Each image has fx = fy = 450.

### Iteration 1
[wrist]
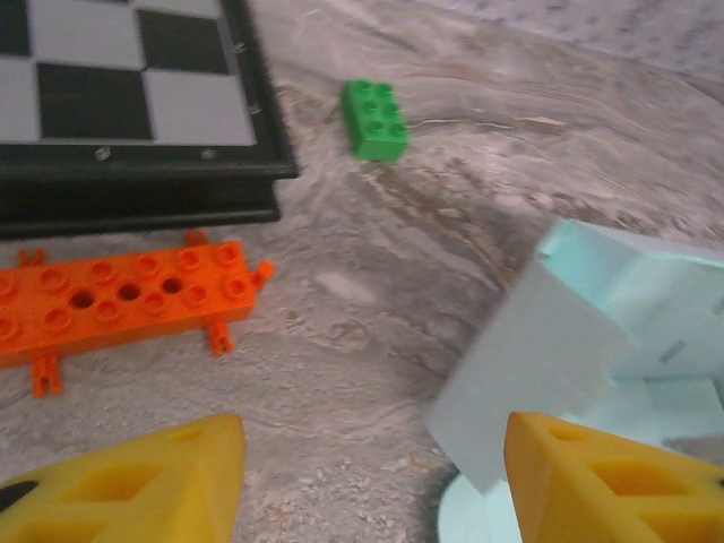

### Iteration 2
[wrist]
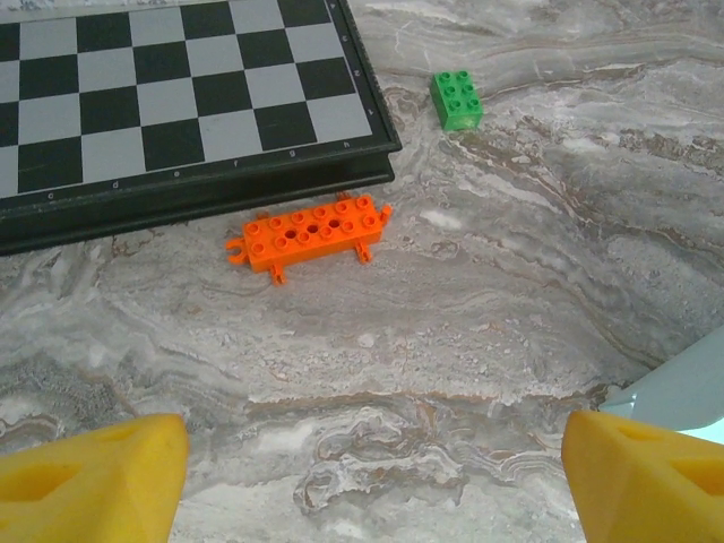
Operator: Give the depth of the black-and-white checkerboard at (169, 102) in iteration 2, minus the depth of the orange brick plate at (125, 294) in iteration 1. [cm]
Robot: 14.4 centimeters.
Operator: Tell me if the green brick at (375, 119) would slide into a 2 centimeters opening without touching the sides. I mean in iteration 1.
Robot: No.
